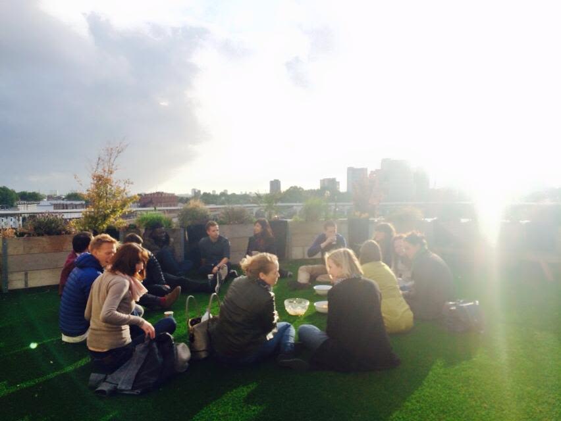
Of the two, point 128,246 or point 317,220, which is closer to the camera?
point 128,246

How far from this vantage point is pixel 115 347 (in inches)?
128

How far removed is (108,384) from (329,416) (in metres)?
1.78

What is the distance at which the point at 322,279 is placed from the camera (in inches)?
261

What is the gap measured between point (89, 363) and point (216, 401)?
1.58m

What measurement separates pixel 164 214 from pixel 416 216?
583 centimetres

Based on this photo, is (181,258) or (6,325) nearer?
(6,325)

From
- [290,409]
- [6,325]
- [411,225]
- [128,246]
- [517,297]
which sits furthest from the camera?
[411,225]

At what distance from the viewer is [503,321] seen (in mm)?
4746

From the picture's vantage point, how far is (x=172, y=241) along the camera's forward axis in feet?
26.7

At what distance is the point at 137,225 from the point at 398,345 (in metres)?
5.91

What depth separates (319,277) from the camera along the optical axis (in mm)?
6672

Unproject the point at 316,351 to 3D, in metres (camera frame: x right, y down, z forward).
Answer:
(0.32, 1.27, 3.47)

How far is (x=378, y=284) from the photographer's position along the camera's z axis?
4141 mm

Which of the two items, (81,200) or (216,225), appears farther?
(81,200)

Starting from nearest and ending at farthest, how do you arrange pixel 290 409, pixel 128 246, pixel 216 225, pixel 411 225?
1. pixel 290 409
2. pixel 128 246
3. pixel 216 225
4. pixel 411 225

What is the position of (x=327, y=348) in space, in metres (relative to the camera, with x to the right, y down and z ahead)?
(0.41, 1.21, 3.38)

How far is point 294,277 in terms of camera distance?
751 centimetres

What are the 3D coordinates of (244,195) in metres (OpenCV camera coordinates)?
(-1.16, -0.50, 12.48)

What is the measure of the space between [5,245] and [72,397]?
4801mm

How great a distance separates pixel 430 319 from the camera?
4.61m

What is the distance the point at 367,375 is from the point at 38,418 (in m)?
2.56

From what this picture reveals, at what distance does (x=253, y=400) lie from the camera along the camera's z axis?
2951mm
